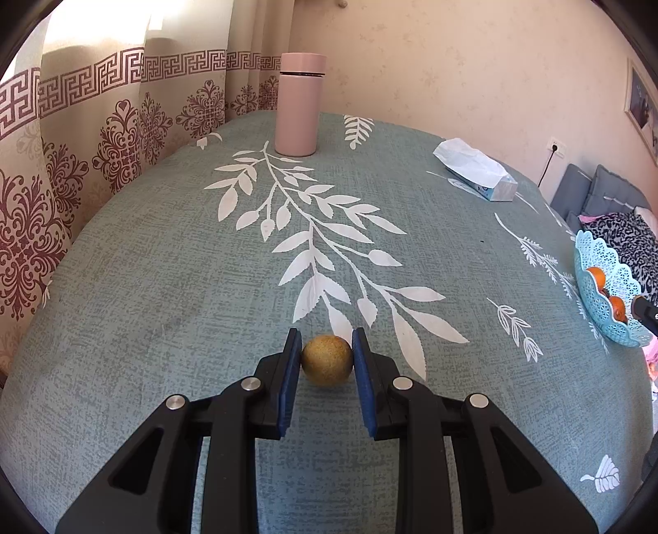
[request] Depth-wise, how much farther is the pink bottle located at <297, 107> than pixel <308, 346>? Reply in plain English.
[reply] Roughly 17.9 cm farther from the camera.
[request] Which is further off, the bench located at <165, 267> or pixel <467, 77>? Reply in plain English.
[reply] I'd go with pixel <467, 77>.
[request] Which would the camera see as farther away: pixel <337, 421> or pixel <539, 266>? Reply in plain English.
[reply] Pixel <539, 266>, it's more distant.
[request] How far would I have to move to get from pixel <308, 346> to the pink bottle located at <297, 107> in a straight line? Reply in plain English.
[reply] Roughly 31.7 cm in a straight line.
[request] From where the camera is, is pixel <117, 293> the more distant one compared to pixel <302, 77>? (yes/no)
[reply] No
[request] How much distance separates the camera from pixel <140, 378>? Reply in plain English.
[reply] That's 10.2 cm.
